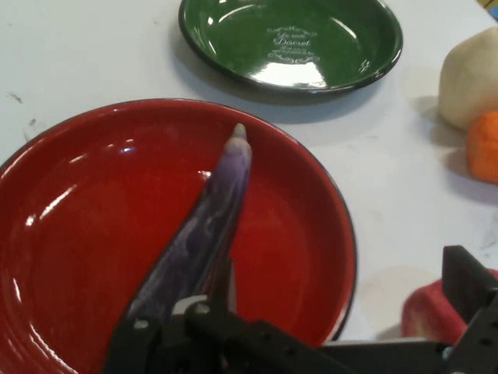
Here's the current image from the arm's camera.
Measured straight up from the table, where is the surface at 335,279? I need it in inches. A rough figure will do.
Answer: Approximately 1 inch.
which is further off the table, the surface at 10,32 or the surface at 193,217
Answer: The surface at 193,217.
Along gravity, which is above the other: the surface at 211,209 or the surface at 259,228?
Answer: The surface at 211,209.
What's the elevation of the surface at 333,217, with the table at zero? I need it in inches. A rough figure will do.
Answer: Approximately 1 inch.
